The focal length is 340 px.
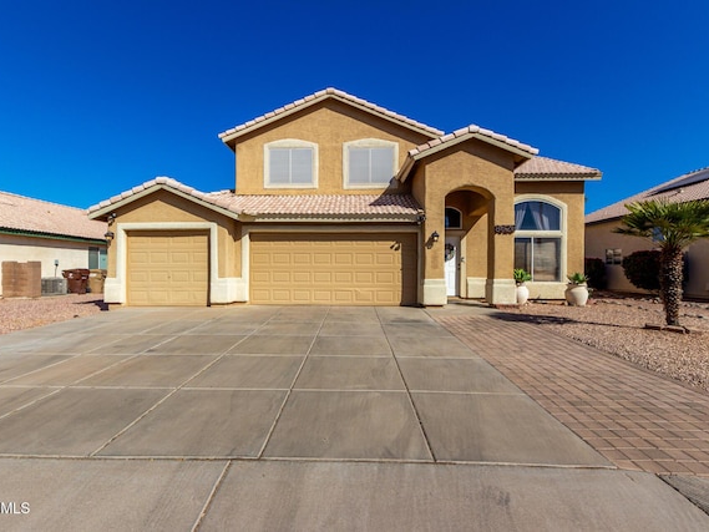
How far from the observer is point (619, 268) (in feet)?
61.1

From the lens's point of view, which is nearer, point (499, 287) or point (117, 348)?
point (117, 348)

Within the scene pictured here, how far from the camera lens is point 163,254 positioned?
11.4 meters

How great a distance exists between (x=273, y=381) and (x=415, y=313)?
662 cm

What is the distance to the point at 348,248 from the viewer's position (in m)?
12.2

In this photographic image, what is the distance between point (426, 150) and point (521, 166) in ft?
16.9

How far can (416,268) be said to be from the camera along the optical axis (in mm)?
12099

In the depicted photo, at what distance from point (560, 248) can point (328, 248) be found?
9.21 m

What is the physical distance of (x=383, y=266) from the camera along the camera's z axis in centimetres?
1215

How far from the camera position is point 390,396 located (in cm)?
419

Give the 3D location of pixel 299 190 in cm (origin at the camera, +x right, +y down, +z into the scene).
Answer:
(-231, -316, 1411)

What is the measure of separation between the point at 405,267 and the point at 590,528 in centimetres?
1006

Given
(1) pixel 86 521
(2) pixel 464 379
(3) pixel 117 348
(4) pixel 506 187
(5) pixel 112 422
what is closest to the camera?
(1) pixel 86 521

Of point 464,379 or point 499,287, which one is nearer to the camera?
point 464,379

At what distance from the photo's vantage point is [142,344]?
6.53 meters

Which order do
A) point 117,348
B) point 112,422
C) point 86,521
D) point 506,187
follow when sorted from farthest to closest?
point 506,187, point 117,348, point 112,422, point 86,521

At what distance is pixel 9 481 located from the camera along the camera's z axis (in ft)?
8.18

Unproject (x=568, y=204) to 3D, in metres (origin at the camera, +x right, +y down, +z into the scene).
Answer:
(8.33, -2.39, 13.70)

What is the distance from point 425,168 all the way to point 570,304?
7.29m

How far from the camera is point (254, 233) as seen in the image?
1214 centimetres

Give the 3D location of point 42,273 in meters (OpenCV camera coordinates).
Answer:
(-15.74, 0.37, 16.54)

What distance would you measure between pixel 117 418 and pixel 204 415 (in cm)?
91
